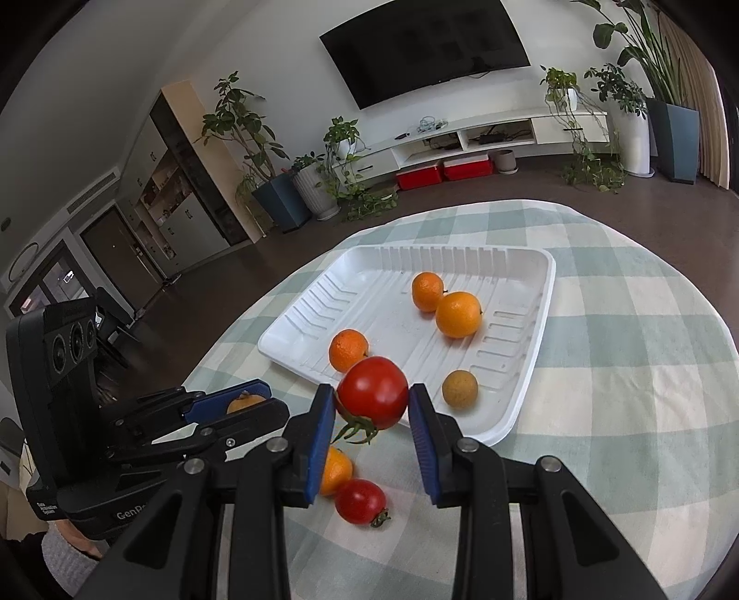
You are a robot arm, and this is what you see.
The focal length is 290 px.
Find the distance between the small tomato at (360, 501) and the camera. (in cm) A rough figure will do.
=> 15 cm
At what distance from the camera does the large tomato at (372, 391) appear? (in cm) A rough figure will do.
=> 11 cm
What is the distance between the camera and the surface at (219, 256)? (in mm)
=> 3458 mm
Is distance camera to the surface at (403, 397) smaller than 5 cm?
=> Nope
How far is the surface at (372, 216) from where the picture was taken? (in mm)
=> 1909 mm
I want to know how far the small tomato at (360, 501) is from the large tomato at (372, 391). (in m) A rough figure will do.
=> 0.09 m
